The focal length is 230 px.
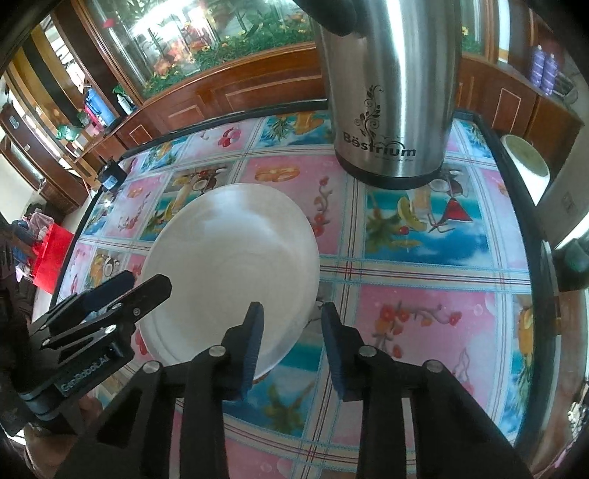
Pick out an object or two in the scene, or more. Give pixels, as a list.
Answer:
- white bin (524, 166)

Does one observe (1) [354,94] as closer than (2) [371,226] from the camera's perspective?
Yes

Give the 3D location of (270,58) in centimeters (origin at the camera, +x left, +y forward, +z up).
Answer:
(8.9, 68.4, 78.6)

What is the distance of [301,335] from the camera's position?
6.45 inches

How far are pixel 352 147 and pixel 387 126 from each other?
0.04 m

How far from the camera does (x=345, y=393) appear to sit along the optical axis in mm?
65

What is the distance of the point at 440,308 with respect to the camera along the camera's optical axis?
5.62 inches

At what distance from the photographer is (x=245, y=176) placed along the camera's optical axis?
261 mm

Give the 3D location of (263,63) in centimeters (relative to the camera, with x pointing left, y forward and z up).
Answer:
(12.1, 71.2, 77.8)

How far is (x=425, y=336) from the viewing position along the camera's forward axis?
0.14 m

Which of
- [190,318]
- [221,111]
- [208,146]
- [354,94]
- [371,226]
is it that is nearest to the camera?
[354,94]

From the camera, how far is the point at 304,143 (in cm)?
26.4

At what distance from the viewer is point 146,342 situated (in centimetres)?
13.3

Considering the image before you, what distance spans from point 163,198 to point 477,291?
0.39 m

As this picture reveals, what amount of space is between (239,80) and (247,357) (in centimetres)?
110.0

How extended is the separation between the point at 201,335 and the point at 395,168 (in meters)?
0.22

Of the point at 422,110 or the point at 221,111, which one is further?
the point at 221,111

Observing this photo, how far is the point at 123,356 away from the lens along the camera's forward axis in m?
0.08
